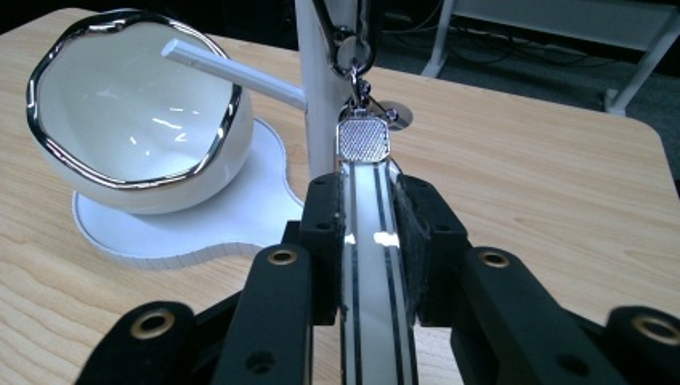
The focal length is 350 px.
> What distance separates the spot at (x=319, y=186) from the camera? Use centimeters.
10.1
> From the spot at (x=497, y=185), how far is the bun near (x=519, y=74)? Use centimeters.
Not in this picture.
